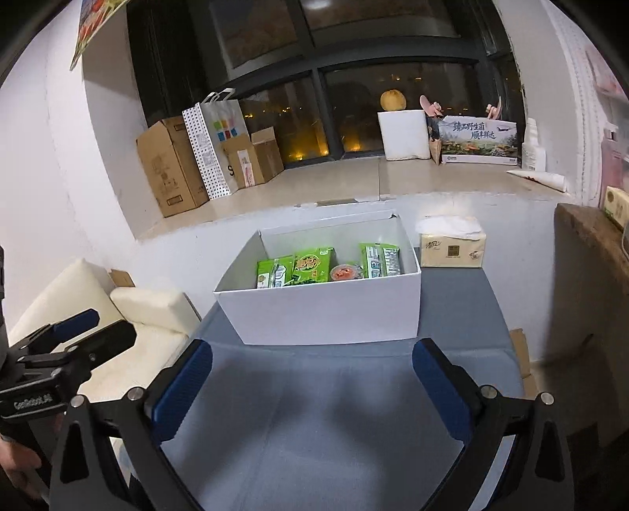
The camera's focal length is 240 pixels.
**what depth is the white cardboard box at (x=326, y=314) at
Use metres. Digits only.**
0.316

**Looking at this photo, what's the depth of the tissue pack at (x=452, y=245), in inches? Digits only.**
15.5

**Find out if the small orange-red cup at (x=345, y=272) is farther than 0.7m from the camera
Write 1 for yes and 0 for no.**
0

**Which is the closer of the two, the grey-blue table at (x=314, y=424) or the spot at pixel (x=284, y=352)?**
grey-blue table at (x=314, y=424)

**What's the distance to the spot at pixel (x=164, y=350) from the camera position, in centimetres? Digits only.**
77.2

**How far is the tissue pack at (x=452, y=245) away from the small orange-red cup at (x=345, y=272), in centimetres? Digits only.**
21.0

